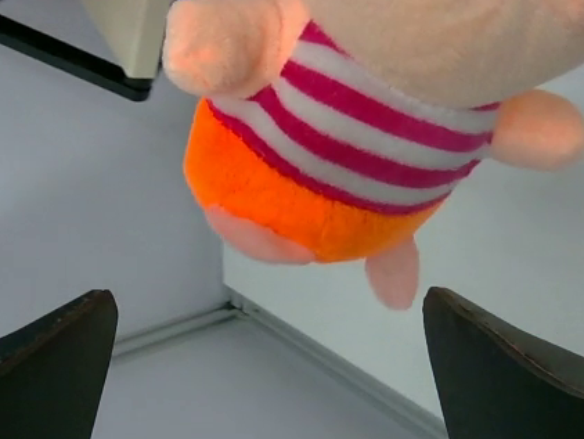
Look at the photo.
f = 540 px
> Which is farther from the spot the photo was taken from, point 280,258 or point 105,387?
Point 105,387.
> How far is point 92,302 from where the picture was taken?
Approximately 0.130 metres.
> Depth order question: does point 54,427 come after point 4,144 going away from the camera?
No.
